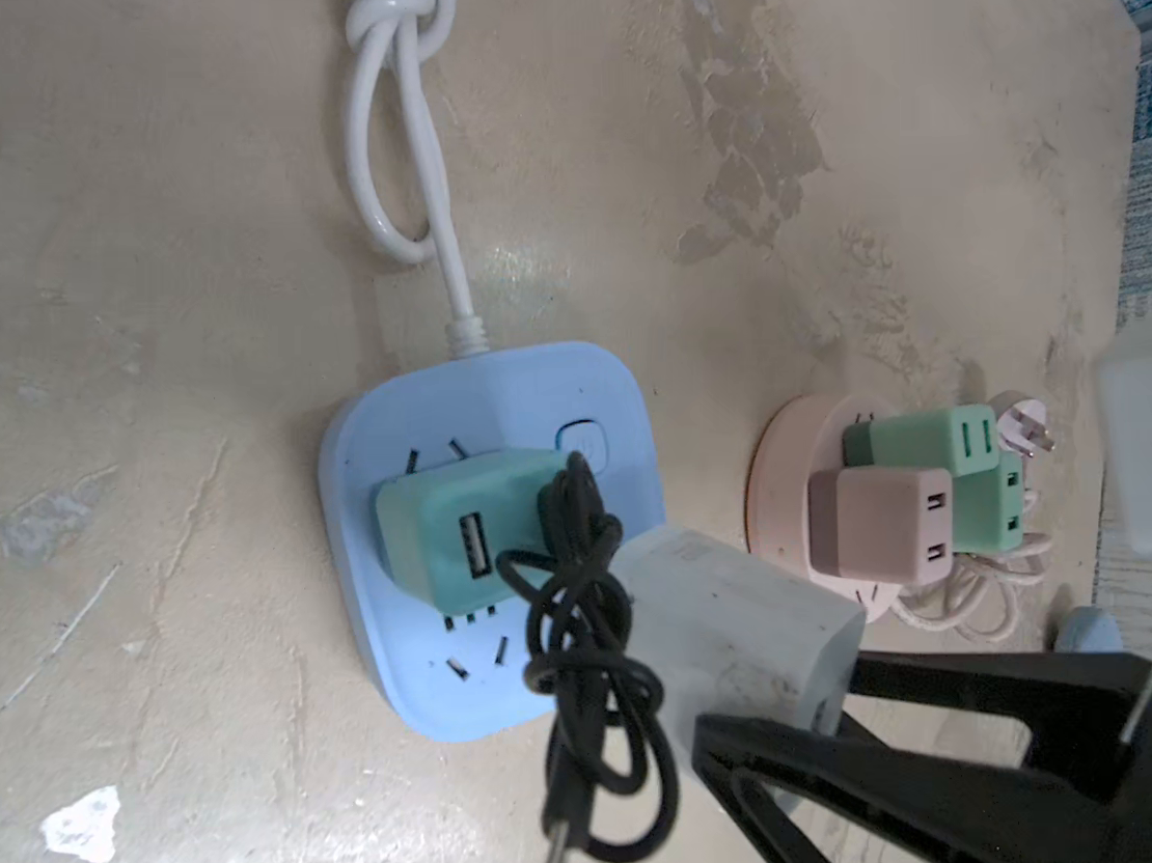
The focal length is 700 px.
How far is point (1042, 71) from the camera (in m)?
0.44
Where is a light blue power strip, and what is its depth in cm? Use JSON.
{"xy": [556, 394], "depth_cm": 21.5}
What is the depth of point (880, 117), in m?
0.34
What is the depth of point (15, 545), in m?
0.16
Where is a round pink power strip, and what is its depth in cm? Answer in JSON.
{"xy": [798, 451], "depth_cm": 31.1}
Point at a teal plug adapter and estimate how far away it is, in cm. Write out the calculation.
Location: (985, 490)
Edges: (987, 555), (990, 469)
Apparent size = √((990 − 987)² + (555 − 469)²) = 86 px
Real size ≈ 3.7 cm
Distance = focal length × real size ÷ apparent size = 700 × 3.7 ÷ 86 = 30.1 cm
